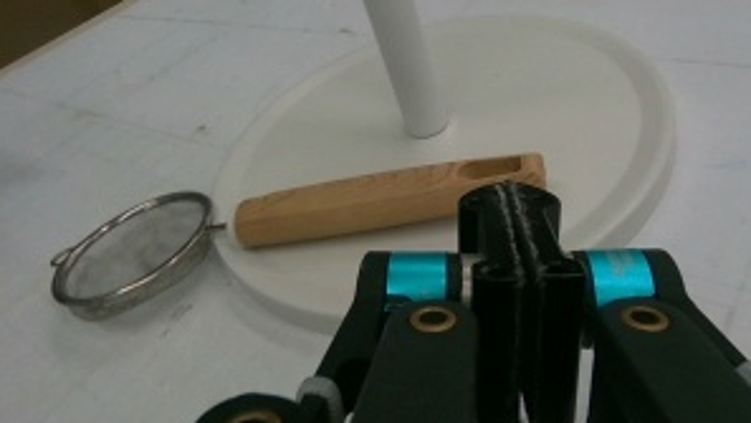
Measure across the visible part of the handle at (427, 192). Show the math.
Physical size ≈ 11.7 cm
Edge pixels: (233, 225), (545, 173)
Size in pixels = sqrt((545 - 233)^2 + (225 - 173)^2) = 316 px
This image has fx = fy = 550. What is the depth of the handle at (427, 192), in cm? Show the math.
Distance = focal length * physical size / size in pixels = 550 * 11.7 / 316 = 20.4 cm
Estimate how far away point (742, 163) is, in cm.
20.3
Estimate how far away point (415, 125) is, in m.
0.24
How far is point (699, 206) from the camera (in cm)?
19.3
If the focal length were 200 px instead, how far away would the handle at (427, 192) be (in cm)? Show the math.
Distance = focal length * physical size / size in pixels = 200 * 11.7 / 316 = 7.4 cm
